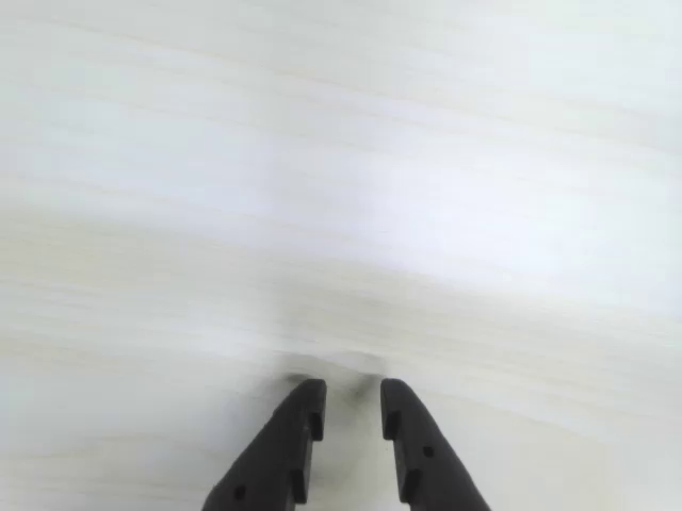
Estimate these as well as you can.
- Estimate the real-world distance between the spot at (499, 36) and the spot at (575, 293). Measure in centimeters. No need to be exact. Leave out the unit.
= 9
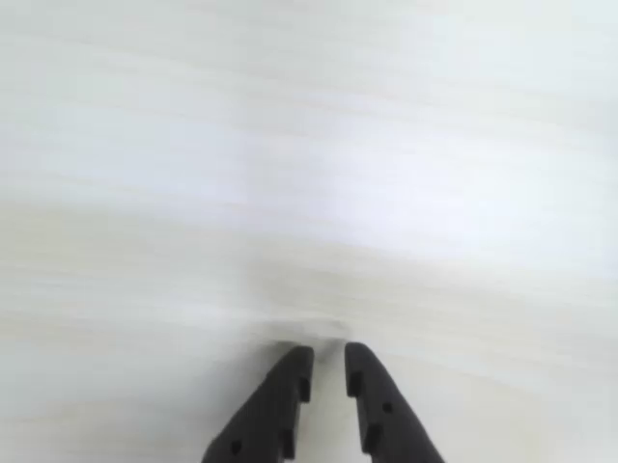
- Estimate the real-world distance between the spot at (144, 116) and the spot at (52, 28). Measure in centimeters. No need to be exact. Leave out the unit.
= 4
